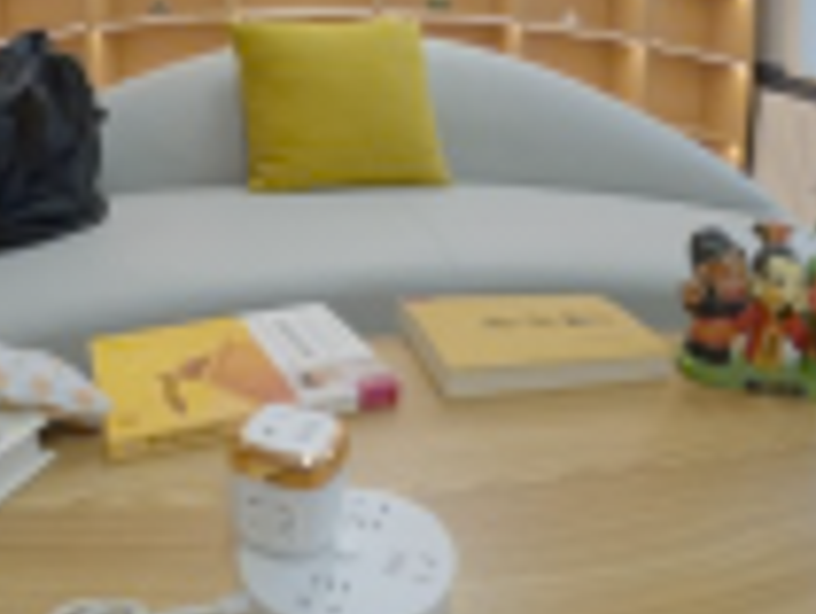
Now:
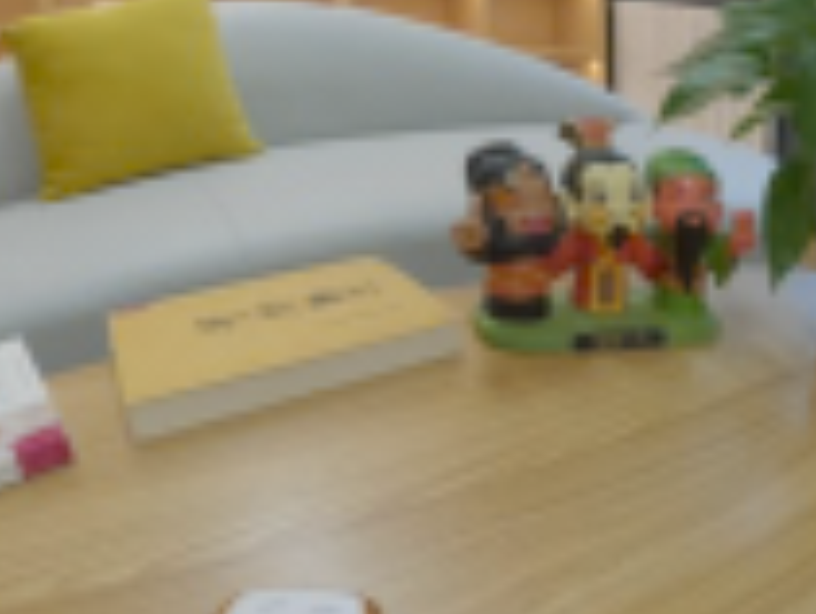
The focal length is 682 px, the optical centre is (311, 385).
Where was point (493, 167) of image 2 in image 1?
[711, 247]
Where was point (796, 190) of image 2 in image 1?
out of view
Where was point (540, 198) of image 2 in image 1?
[739, 275]
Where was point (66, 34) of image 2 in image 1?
[290, 41]
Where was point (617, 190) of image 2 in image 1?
[790, 279]
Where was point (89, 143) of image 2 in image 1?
[302, 148]
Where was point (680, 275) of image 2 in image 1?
out of view
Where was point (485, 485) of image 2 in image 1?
[695, 465]
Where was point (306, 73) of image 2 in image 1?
[497, 121]
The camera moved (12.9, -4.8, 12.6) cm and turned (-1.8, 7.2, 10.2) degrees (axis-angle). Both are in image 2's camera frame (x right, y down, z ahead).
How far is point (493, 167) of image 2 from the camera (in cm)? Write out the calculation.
Match in image 1: (711, 247)
Lens distortion: too large to triangulate
Estimated depth ≈ 38.0 cm
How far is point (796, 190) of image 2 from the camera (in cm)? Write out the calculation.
Match in image 1: out of view, so can't triangulate
Estimated depth ≈ 34.9 cm
